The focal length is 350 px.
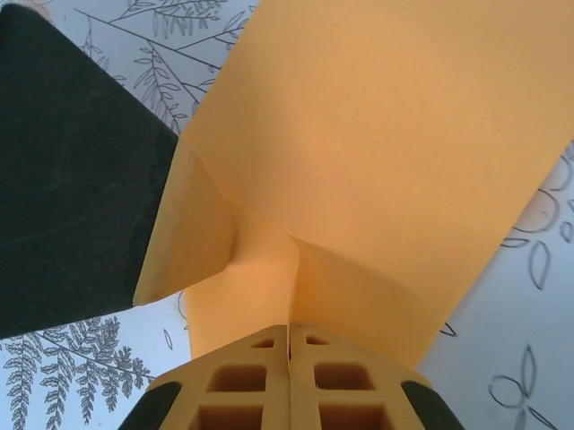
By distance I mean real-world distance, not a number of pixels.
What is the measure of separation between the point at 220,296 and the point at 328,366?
46 mm

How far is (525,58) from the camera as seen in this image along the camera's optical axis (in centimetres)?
8.5

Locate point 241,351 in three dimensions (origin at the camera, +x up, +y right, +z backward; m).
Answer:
(-0.030, -0.010, -0.076)

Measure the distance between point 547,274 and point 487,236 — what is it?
0.048ft

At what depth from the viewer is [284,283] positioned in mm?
100

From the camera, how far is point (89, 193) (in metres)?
0.063

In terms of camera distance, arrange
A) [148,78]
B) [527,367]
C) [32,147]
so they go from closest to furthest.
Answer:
[32,147] < [527,367] < [148,78]

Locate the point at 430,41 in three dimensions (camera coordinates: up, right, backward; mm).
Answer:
(46, 38, -93)

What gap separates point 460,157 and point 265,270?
0.060 metres

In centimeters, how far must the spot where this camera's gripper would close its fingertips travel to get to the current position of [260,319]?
1.2

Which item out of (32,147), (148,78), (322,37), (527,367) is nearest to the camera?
(32,147)

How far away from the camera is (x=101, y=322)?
0.124 meters

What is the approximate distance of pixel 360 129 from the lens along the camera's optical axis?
9.7 centimetres

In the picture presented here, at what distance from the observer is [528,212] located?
8.1 cm

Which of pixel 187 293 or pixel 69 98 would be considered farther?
pixel 187 293

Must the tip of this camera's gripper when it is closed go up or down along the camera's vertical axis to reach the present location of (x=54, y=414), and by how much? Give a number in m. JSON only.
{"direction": "down", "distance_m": 0.038}

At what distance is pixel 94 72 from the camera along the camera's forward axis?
0.063 meters

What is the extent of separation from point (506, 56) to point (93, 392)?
161 mm

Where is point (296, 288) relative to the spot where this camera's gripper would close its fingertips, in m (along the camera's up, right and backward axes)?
(0.013, 0.002, -0.005)

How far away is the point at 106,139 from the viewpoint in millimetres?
65

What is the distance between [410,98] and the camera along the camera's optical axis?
0.093m

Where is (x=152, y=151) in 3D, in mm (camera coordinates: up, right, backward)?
(13, -27, -70)

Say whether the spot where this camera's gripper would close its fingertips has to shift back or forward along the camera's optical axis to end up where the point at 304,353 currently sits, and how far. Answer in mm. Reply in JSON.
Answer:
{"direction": "back", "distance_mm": 19}

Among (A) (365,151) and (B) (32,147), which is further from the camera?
(A) (365,151)

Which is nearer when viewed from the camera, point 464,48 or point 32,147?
point 32,147

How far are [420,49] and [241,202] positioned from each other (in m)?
0.066

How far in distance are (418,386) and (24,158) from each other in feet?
0.253
